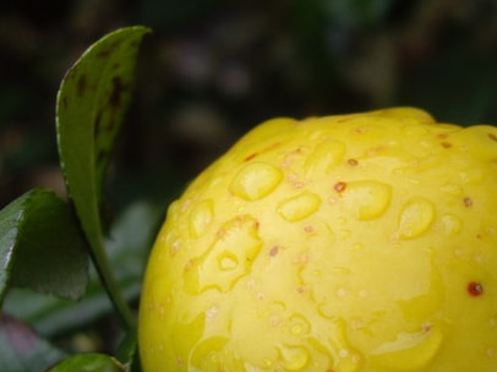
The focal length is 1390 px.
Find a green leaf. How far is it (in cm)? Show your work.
Position in the image: (96, 135)
Edge pixels: (103, 37), (120, 316)
Span in the image = √((120 - 103)² + (316 - 37)²) = 280 px
True span ≈ 3.3 cm
Distance from the camera = focal length × true span / span in the image = 1390 × 3.3 / 280 = 16.4 cm
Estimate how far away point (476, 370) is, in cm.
14.7
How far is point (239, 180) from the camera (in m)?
0.157
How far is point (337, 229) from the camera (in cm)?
14.9
